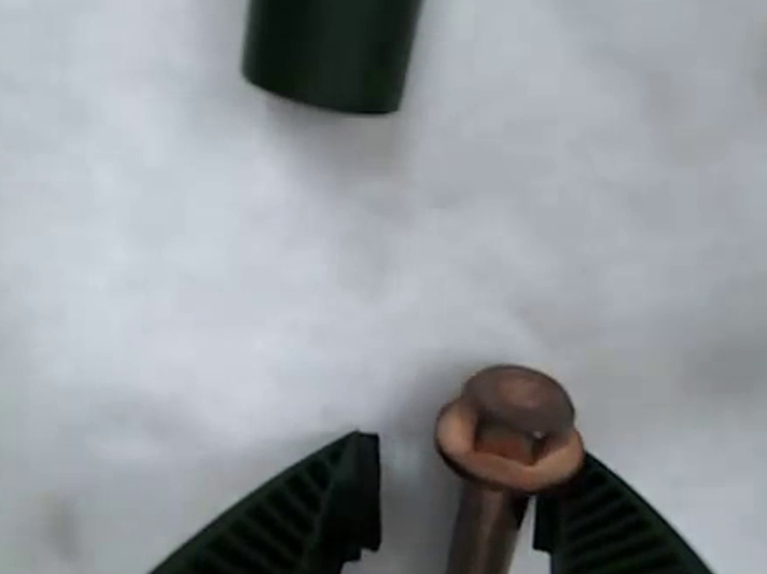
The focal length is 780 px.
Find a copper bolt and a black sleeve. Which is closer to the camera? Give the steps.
Copper bolt: pixel (489, 540), depth ~ 11.4 cm
Black sleeve: pixel (336, 20), depth ~ 7.7 cm
Comparison: 7.7 < 11.4
Answer: black sleeve
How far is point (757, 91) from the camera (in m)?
0.100
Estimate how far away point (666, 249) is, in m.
0.109
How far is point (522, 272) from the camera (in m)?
0.109
